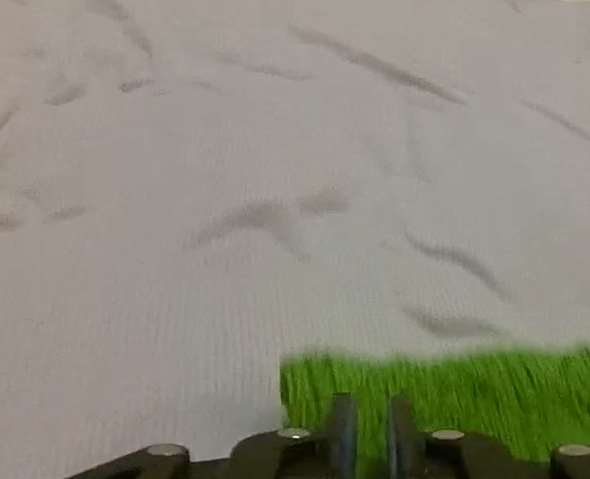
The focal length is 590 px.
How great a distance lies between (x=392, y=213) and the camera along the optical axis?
371 millimetres

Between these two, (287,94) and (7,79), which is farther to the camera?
(287,94)

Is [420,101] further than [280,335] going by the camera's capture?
Yes

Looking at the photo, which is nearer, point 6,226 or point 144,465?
point 144,465

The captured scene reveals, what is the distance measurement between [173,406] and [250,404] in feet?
0.096

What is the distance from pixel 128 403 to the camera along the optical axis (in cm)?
20.7

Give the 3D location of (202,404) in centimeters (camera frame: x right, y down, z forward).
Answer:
(-3.6, 6.1, 21.4)

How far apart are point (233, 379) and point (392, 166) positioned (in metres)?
0.234

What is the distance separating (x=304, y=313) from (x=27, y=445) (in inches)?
5.55

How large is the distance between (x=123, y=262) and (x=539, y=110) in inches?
18.21

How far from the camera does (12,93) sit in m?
0.368

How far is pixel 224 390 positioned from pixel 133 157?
0.594ft

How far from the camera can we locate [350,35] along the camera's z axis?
0.585m

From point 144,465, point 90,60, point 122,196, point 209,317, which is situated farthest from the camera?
point 90,60

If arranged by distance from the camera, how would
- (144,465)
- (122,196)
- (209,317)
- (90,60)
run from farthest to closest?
(90,60)
(122,196)
(209,317)
(144,465)

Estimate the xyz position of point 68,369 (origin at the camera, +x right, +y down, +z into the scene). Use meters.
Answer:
(-0.089, 0.049, 0.213)

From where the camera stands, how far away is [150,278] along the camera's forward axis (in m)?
0.269

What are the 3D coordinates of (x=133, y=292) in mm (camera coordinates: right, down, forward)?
(-73, 23, 259)

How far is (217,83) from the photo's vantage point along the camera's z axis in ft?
1.465

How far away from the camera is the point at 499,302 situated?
32.9cm

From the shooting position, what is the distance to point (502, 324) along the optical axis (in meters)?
0.314

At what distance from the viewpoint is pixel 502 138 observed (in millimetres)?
492

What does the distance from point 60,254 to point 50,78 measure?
0.188 meters
